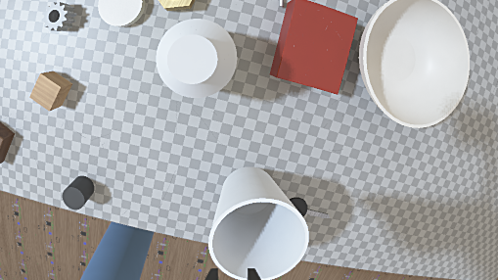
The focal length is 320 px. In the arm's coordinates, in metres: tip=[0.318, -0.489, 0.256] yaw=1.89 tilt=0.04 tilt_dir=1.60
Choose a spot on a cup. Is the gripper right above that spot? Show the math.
Cup: at (256, 227)
Going straight down, the gripper lands at: (224, 152)
Error right in the image ≈ 0.032 m
Error up in the image ≈ -0.073 m
Image right, in the arm's axes = (cos(yaw), sin(yaw)) = (cos(1.89), sin(1.89)) = (-0.314, 0.949)
Image up, in the arm's axes = (-sin(yaw), cos(yaw)) = (-0.949, -0.314)
Move = error right · image right + error up · image up = 0.032 · (-0.314, 0.949) + (-0.073) · (-0.949, -0.314) = (0.059, 0.053) m
New position = tip + move = (0.318, -0.489) + (0.059, 0.053) = (0.377, -0.436) m
Length of the move = √(0.059² + 0.053²) = 0.079 m
Lined up (within 0.02 m)? 0.079 ≥ 0.02, so no
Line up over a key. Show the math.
Key: at (305, 210)
Going straight down, the gripper lands at: (224, 152)
Error right in the image ≈ 0.090 m
Error up in the image ≈ -0.069 m
Image right, in the arm's axes = (cos(yaw), sin(yaw)) = (cos(1.89), sin(1.89)) = (-0.314, 0.949)
Image up, in the arm's axes = (-sin(yaw), cos(yaw)) = (-0.949, -0.314)
Move = error right · image right + error up · image up = 0.090 · (-0.314, 0.949) + (-0.069) · (-0.949, -0.314) = (0.037, 0.107) m
New position = tip + move = (0.318, -0.489) + (0.037, 0.107) = (0.355, -0.382) m
Length of the move = √(0.037² + 0.107²) = 0.113 m
Lined up before the move (within 0.02 m)? 0.113 ≥ 0.02, so no
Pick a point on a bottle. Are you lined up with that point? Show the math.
Bottle: at (196, 58)
Going straight down, the gripper lands at: (224, 152)
Error right in the image ≈ -0.017 m
Error up in the image ≈ 0.097 m
Image right, in the arm's axes = (cos(yaw), sin(yaw)) = (cos(1.89), sin(1.89)) = (-0.314, 0.949)
Image up, in the arm's axes = (-sin(yaw), cos(yaw)) = (-0.949, -0.314)
Move = error right · image right + error up · image up = -0.017 · (-0.314, 0.949) + 0.097 · (-0.949, -0.314) = (-0.087, -0.047) m
New position = tip + move = (0.318, -0.489) + (-0.087, -0.047) = (0.231, -0.536) m
Length of the move = √((-0.087)² + (-0.047)²) = 0.099 m
Lined up (within 0.02 m)? 0.099 ≥ 0.02, so no
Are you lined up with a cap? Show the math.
Cap: at (78, 192)
Going straight down, the gripper lands at: (224, 152)
Error right in the image ≈ -0.151 m
Error up in the image ≈ -0.027 m
Image right, in the arm's axes = (cos(yaw), sin(yaw)) = (cos(1.89), sin(1.89)) = (-0.314, 0.949)
Image up, in the arm's axes = (-sin(yaw), cos(yaw)) = (-0.949, -0.314)
Move = error right · image right + error up · image up = -0.151 · (-0.314, 0.949) + (-0.027) · (-0.949, -0.314) = (0.073, -0.135) m
New position = tip + move = (0.318, -0.489) + (0.073, -0.135) = (0.391, -0.624) m
Length of the move = √(0.073² + (-0.135)²) = 0.153 m
Lined up (within 0.02 m)? 0.153 ≥ 0.02, so no
